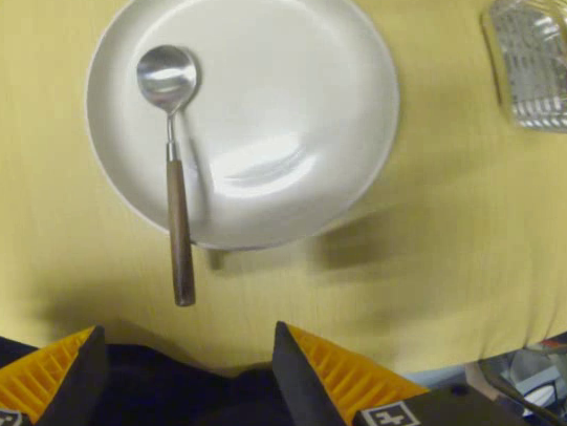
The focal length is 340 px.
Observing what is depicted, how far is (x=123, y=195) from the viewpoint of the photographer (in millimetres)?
221

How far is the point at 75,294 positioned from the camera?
283 mm

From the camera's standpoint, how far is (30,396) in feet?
0.224

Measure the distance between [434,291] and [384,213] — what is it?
8.4 cm

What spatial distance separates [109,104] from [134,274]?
16.4 cm

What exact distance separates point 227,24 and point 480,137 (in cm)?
20.3

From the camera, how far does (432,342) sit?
0.836 ft

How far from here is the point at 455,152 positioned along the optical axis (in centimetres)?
22.1

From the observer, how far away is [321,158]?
0.227m

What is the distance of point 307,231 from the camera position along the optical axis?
0.213 metres

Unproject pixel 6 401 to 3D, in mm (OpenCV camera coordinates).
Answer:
(-76, 67, 61)

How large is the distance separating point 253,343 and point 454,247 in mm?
183

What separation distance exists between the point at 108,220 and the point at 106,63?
0.489 feet

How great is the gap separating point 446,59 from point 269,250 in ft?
0.689

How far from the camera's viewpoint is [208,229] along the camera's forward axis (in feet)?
0.775

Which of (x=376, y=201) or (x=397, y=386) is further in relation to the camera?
(x=376, y=201)

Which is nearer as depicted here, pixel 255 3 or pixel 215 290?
pixel 255 3

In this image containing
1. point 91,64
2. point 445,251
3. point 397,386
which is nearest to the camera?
point 397,386

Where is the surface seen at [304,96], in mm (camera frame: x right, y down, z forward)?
(17, -89, 220)

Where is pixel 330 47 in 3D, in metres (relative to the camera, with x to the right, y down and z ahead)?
(0.038, -0.125, 0.206)

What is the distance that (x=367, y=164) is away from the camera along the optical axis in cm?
20.9

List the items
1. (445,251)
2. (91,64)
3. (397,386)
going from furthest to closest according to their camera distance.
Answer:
(445,251) > (91,64) > (397,386)

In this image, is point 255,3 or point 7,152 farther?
point 7,152
